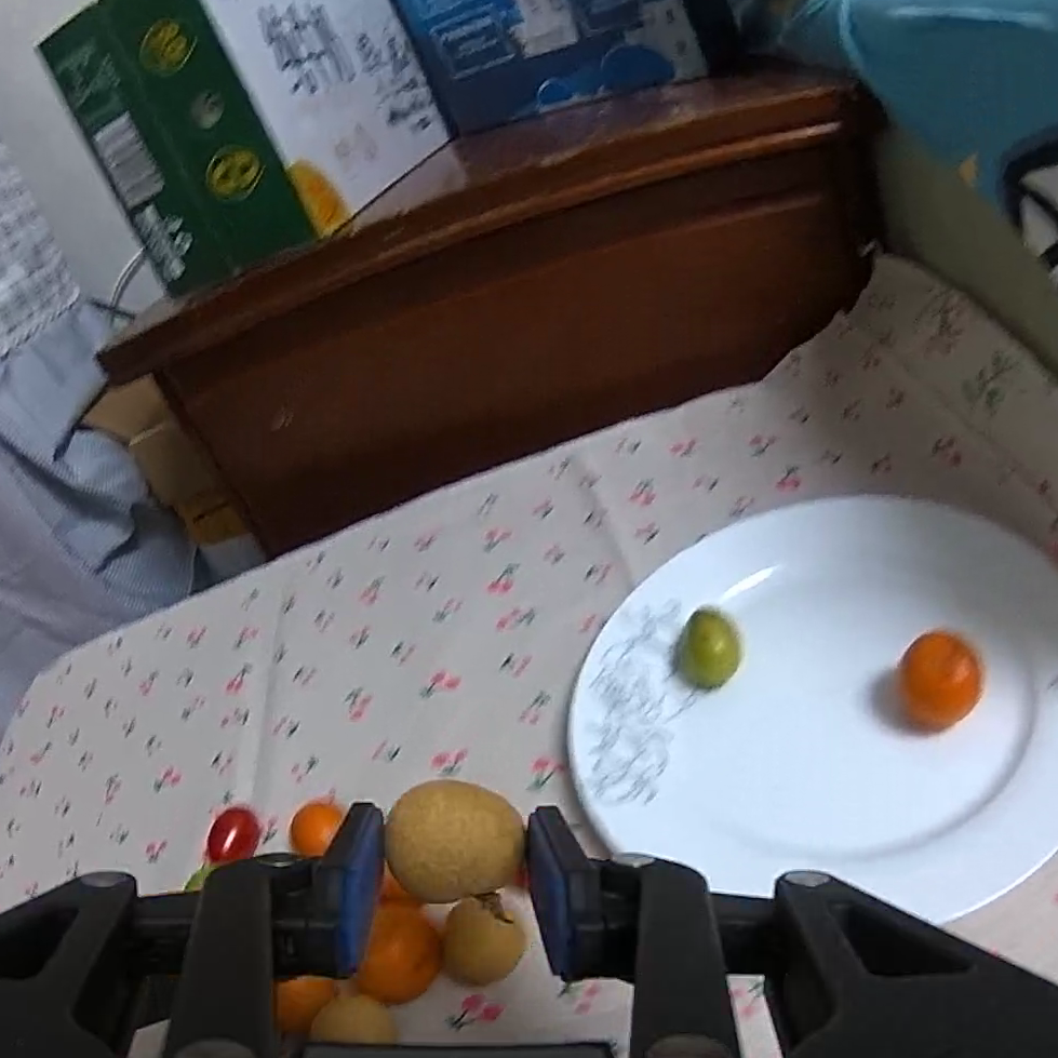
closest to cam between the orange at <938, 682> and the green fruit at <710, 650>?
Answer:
orange
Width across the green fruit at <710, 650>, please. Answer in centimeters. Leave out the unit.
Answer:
2.6
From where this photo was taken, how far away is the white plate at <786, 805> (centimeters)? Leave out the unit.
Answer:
24.6
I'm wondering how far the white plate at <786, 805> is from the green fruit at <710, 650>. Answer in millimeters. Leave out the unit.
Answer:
66
